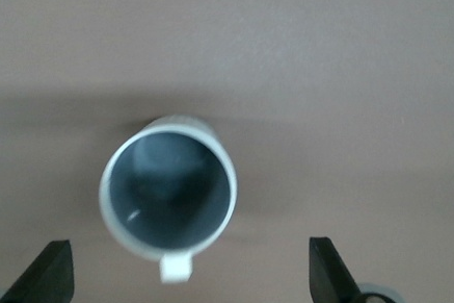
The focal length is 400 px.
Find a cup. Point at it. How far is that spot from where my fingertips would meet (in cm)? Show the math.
Where the fingertips would meet: pixel (191, 246), depth ≈ 16.4 cm
Cup: pixel (167, 186), depth ≈ 34.1 cm
Forward = object depth − fingertip depth = 34.1 − 16.4 = 17.7 cm
Right of the fingertips ≈ -3.1 cm
Down from the fingertips ≈ 1.4 cm
Straight-line distance = √(forward² + right² + down²) = √(17.7² + (-3.1)² + 1.4²) = 18.0 cm
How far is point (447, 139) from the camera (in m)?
0.35
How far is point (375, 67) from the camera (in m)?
0.34
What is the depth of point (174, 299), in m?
0.35
